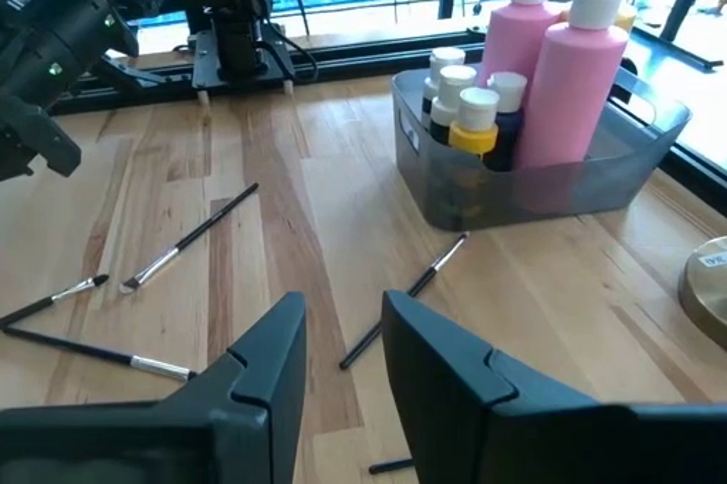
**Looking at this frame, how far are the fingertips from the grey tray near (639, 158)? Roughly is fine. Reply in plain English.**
Around 333 mm, I'd say.

